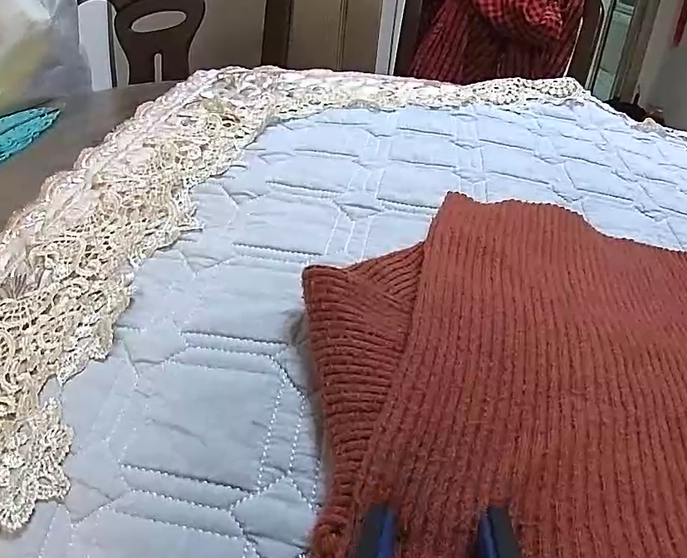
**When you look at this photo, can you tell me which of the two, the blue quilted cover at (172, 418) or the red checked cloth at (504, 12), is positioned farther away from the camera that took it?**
the red checked cloth

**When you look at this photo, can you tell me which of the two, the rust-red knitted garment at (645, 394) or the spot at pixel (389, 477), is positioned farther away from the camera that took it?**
the rust-red knitted garment at (645, 394)

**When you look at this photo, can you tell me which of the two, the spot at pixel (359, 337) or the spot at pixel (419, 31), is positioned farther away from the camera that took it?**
the spot at pixel (419, 31)

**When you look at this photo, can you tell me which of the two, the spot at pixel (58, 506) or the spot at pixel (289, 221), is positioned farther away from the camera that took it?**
the spot at pixel (289, 221)

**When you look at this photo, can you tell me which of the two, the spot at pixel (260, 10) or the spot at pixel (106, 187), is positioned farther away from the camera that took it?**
the spot at pixel (260, 10)

